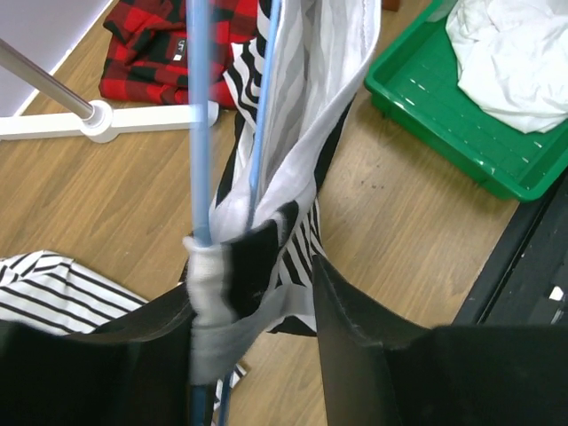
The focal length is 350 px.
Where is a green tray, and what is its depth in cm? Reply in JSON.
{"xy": [411, 80], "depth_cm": 48.5}
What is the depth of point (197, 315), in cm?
8.6
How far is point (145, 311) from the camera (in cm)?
8.4
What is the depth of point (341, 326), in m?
0.07
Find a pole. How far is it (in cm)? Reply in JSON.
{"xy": [74, 101], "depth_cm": 45.2}
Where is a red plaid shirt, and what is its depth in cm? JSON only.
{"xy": [146, 62], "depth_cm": 51.3}
